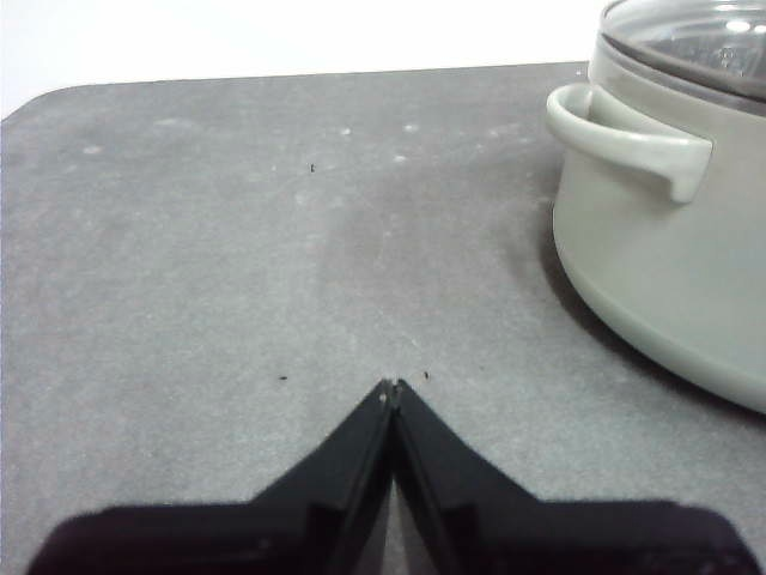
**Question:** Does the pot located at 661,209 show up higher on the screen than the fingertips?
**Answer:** Yes.

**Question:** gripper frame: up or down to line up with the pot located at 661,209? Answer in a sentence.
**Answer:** Move up.

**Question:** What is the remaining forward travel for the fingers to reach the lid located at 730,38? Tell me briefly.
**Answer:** The lid located at 730,38: 0.235m.

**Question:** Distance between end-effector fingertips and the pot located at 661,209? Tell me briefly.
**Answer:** 0.145m away.

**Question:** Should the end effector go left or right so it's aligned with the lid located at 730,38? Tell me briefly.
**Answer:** My answer: right.

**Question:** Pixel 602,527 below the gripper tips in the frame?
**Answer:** Yes.

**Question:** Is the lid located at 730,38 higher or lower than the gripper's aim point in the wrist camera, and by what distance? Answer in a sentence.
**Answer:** Move 0.097m up.

